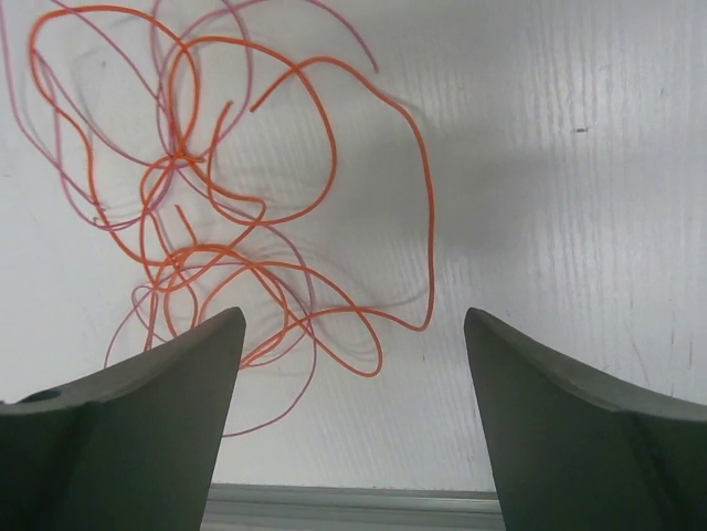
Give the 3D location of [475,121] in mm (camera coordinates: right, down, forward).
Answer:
(47, -59, 168)

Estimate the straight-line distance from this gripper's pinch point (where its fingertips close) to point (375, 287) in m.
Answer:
0.058

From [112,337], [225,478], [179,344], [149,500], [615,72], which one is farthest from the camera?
[225,478]

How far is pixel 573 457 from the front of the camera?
0.076 m

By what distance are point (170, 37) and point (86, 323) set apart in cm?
18.1

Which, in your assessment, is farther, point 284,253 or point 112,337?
point 112,337

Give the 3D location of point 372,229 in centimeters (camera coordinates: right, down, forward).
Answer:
(0.8, -1.9, 19.5)

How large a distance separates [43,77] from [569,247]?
26.1 centimetres

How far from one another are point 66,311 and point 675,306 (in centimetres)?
32.7

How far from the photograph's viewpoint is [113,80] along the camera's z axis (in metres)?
0.203

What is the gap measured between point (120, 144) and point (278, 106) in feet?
0.294

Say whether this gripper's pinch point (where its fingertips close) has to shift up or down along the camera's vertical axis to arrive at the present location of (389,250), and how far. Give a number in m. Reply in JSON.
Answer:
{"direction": "up", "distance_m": 0.027}

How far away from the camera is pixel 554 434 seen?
8.3 centimetres

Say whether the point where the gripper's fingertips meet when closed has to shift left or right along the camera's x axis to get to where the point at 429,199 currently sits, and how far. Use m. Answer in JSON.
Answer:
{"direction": "right", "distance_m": 0.033}

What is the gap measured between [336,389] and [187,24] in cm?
18.9

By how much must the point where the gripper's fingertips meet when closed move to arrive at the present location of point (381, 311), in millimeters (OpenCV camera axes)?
(14, 2, 60)

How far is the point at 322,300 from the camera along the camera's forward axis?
0.710 feet

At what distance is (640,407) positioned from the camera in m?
0.067

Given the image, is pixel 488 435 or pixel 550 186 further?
pixel 550 186

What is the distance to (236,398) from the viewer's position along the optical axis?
0.258 metres

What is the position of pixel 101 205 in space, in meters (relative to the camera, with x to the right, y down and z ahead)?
(-0.138, -0.036, 0.232)

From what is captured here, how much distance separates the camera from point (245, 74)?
0.185 metres

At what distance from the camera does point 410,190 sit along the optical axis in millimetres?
185

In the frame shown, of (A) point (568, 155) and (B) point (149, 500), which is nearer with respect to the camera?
(B) point (149, 500)

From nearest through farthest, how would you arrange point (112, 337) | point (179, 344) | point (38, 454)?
point (38, 454) < point (179, 344) < point (112, 337)

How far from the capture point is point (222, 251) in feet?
0.718

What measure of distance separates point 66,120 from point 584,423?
0.258 meters
